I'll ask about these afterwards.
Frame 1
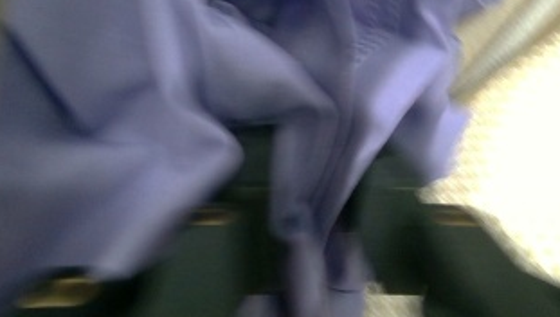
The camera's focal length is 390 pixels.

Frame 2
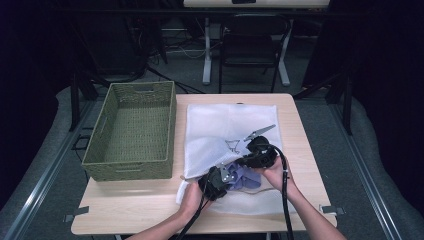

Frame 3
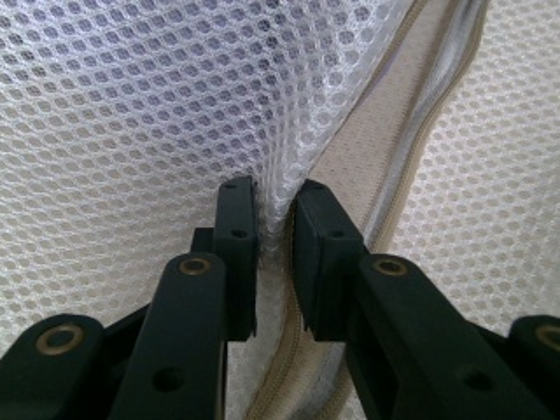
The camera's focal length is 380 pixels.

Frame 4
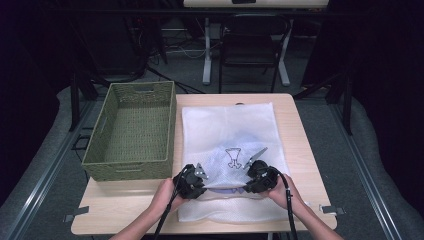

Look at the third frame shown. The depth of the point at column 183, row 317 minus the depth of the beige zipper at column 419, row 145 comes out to -7.0 centimetres.
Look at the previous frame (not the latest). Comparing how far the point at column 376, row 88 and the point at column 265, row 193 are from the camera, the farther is the point at column 376, row 88.
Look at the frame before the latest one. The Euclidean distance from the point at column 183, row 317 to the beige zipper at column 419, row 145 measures 10.1 centimetres.
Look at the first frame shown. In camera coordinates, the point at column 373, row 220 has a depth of 8.0 centimetres.
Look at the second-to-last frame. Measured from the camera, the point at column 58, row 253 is 9.8 centimetres away.
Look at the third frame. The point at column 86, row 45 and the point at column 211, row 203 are 5.4 centimetres apart.
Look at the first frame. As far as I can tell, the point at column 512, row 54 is 12.5 centimetres from the camera.
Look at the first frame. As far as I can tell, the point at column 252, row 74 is 9.0 centimetres from the camera.
